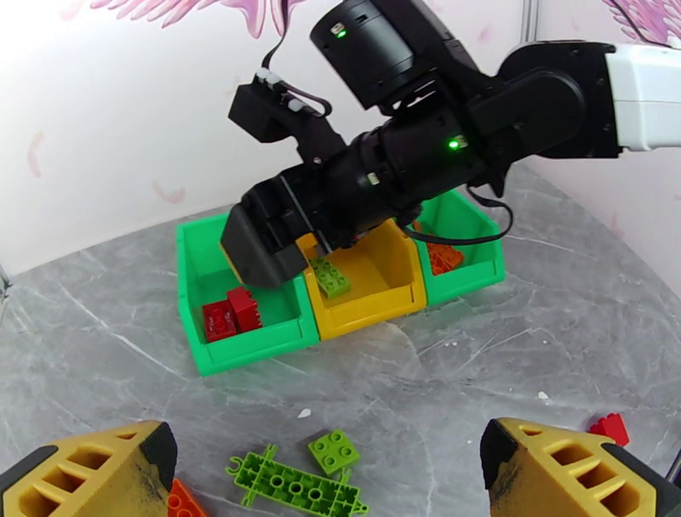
distance from camera to the surface at column 134, row 376 (inches): 13
distance from camera to the surface at column 298, row 12 (inches): 18
distance from camera to the surface at column 105, row 235 (inches): 21
